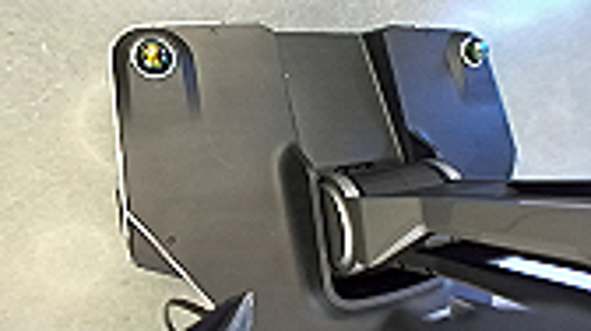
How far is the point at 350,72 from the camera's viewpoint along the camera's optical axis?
55.2cm

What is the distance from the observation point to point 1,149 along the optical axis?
2.002 ft

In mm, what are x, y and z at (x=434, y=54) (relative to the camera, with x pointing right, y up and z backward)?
(247, 198, -567)

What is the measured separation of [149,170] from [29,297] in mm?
476

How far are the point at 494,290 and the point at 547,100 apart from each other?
113.3cm

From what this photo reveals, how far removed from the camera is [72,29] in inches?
25.31

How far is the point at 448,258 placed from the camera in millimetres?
283

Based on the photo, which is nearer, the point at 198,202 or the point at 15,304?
the point at 198,202

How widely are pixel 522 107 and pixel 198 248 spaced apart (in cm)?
112.7

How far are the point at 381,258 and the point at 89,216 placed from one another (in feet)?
1.971

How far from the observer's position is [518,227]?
0.766 ft

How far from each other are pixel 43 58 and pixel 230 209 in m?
0.541

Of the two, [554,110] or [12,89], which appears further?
[554,110]

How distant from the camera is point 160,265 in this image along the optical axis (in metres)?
0.403

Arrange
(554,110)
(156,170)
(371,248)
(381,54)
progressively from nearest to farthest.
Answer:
(371,248), (156,170), (381,54), (554,110)

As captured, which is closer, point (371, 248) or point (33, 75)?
point (371, 248)

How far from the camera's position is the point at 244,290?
15.23 inches

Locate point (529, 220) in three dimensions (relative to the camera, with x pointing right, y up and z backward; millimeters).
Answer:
(166, -39, -226)

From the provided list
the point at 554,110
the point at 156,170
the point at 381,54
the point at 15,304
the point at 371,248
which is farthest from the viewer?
the point at 554,110

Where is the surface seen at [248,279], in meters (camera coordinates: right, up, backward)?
(-0.059, -0.142, -0.396)

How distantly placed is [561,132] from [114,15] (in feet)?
4.543

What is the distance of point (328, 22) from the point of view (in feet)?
2.694

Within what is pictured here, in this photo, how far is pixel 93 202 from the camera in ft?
2.144
